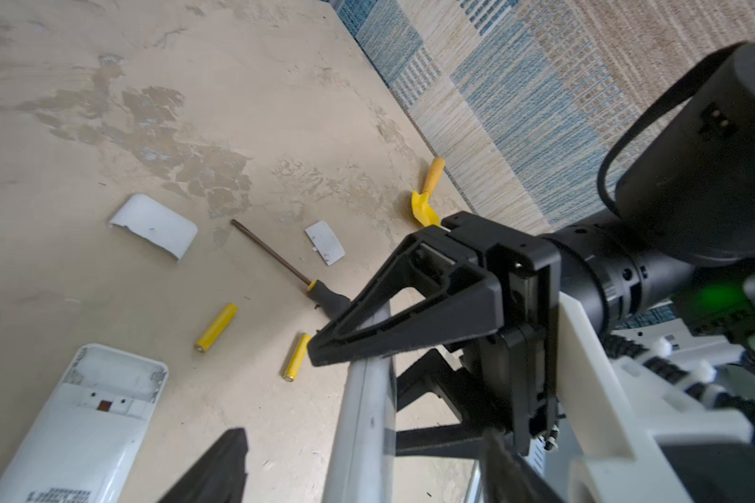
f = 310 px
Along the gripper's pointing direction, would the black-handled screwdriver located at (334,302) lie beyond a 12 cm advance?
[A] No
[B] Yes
B
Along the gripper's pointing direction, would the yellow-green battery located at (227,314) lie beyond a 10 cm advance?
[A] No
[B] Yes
B
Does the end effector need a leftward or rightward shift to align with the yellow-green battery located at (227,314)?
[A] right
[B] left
B
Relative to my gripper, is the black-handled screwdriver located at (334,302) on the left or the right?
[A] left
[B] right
A
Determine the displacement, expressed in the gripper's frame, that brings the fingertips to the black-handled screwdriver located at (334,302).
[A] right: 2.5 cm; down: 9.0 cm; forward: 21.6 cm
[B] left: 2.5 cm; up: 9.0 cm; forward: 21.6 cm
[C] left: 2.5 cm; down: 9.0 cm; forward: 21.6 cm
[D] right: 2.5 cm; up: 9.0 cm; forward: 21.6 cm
C
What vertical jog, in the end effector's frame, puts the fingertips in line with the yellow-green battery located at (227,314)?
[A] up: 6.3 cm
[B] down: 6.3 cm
B
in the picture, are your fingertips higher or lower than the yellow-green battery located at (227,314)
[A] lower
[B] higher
A
